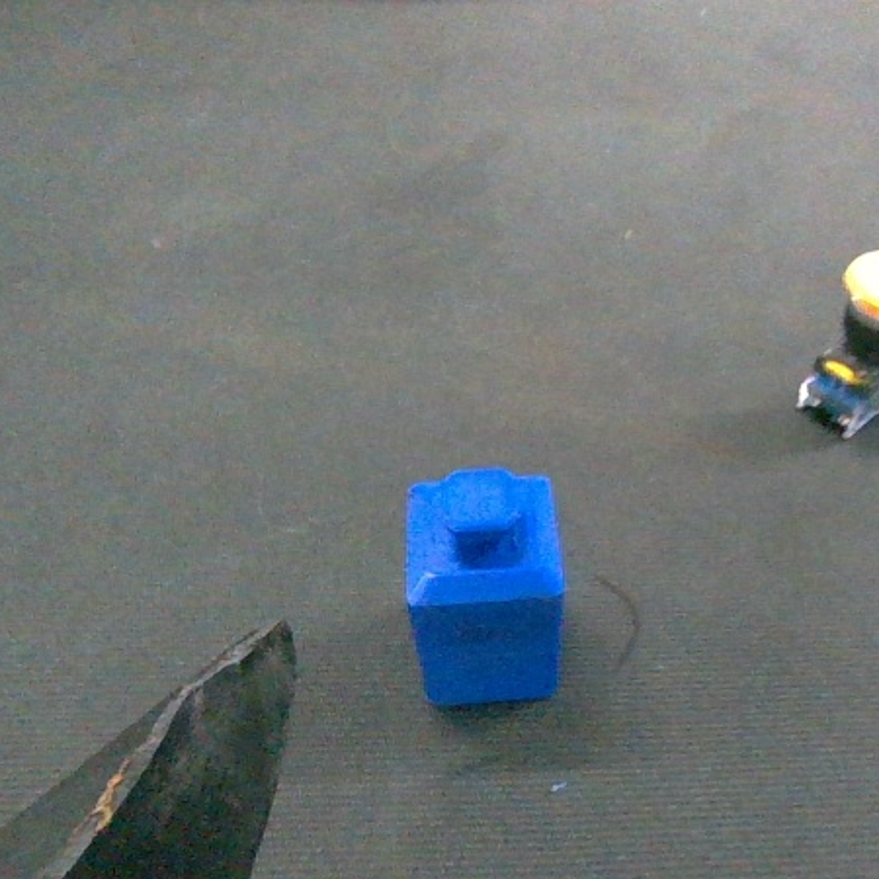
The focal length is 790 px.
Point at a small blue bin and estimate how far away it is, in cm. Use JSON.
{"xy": [485, 577], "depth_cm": 22.4}
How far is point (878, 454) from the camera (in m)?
0.364
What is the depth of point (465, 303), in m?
0.438
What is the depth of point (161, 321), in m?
0.419
